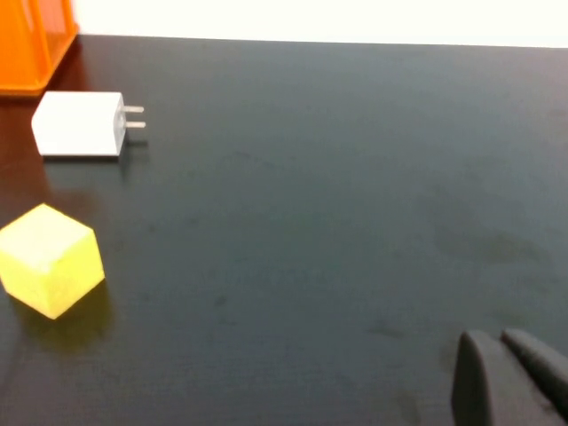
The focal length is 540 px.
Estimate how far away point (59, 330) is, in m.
0.272
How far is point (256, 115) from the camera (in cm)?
44.3
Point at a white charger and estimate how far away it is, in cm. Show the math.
Location: (79, 124)
Opposite edges: (32, 123), (145, 123)
Apparent size = 145 − 32 = 113 px
True size ≈ 7.7 cm
Distance from the camera = focal length × true size / apparent size = 540 × 7.7 / 113 = 36.8 cm
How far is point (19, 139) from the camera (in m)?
0.394
